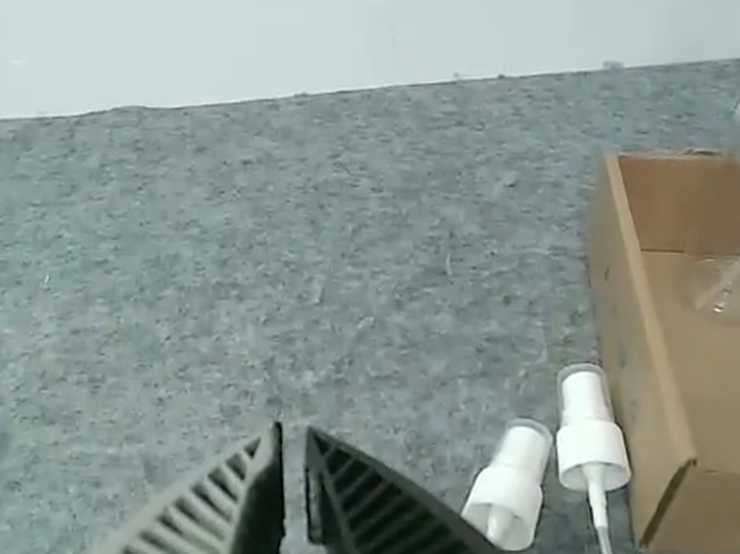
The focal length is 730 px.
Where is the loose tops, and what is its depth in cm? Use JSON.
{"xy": [509, 489], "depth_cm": 23.4}
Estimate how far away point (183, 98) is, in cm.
46.6
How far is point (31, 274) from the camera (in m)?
0.354
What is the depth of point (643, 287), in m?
0.251
